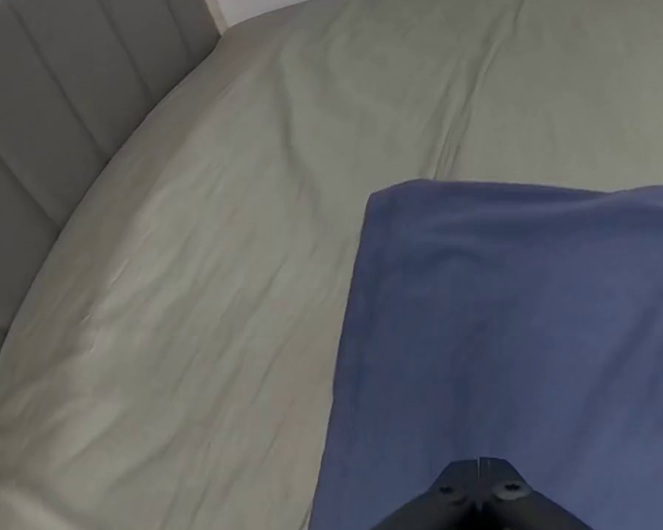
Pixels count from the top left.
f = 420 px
what depth is pixel (602, 455) at
A) 157 millimeters B) 73 millimeters
-> A
what depth is pixel (375, 229) at
A) 593 millimeters B) 307 millimeters
-> B
what depth is pixel (393, 135) at
A) 378 millimeters B) 253 millimeters C) 170 millimeters
-> A
what depth is pixel (578, 145) at
A) 412 millimeters B) 291 millimeters
-> B
what depth is pixel (451, 19) at
A) 112 millimeters B) 1154 millimeters C) 244 millimeters D) 530 millimeters
-> D
what depth is pixel (171, 88) at
A) 788 millimeters B) 1478 millimeters
-> A
